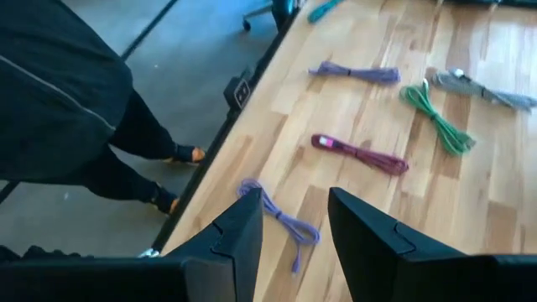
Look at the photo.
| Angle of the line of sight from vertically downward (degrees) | 29 |
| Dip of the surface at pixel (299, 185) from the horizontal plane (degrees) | 0 |
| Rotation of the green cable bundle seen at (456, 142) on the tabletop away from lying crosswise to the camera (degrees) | 73 |
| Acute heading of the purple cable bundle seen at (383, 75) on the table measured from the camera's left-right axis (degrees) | 16 |
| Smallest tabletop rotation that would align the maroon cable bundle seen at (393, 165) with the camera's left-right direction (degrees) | 26 |
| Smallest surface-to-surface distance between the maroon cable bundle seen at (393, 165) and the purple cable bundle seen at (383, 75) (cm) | 15.3 |
